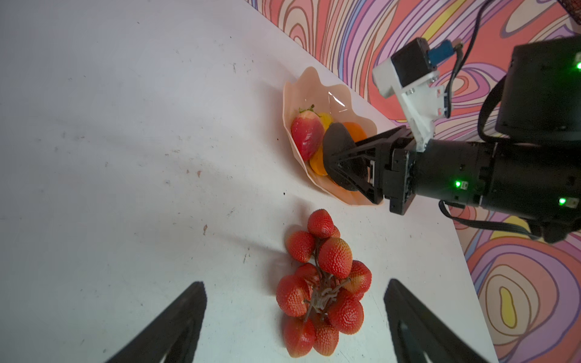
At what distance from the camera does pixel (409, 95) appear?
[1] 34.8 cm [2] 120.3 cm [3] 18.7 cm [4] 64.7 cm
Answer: 3
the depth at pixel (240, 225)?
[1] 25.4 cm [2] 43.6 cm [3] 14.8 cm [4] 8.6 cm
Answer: 1
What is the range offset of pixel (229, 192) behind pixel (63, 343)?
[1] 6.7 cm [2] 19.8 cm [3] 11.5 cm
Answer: 3
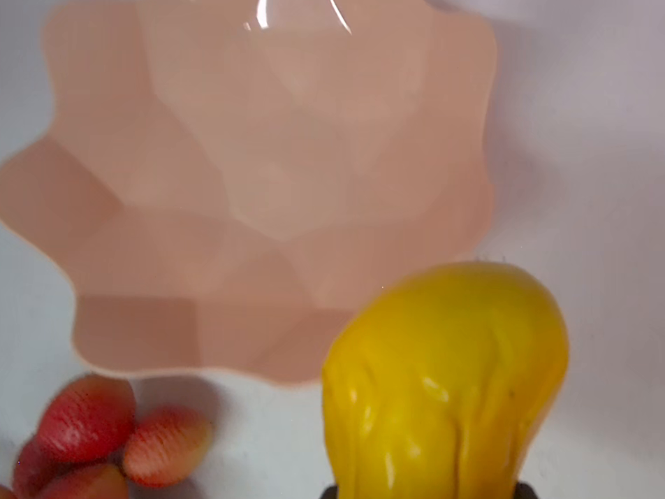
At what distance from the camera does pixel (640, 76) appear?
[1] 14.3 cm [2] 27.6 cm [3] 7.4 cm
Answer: 2
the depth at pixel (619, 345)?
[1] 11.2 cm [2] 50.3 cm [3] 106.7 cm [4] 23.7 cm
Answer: 4
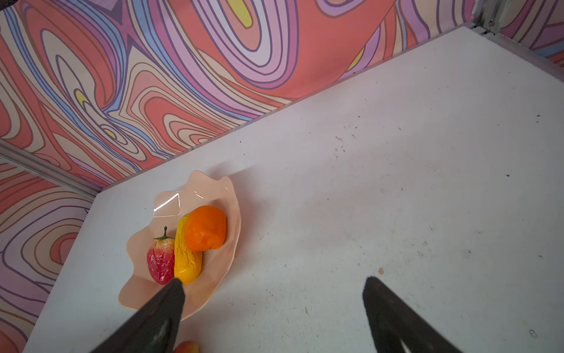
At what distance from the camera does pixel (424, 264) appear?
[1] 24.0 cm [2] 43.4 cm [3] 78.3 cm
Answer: 1
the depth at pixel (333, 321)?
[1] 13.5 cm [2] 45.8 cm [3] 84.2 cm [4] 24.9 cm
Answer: 4
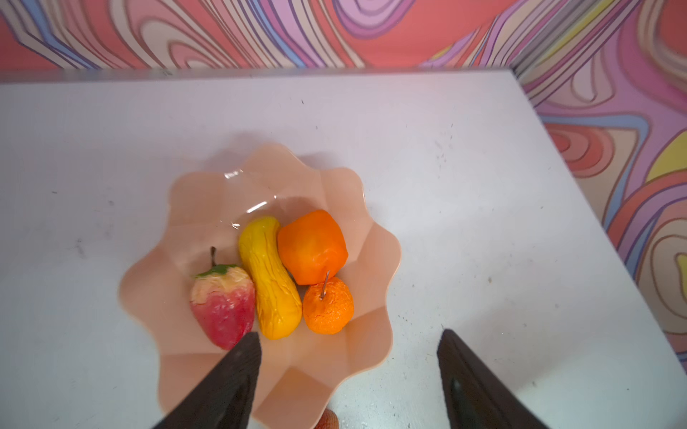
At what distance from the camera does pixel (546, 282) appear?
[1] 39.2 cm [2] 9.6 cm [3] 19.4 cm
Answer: 1
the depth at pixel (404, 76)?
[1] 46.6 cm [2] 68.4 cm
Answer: 1
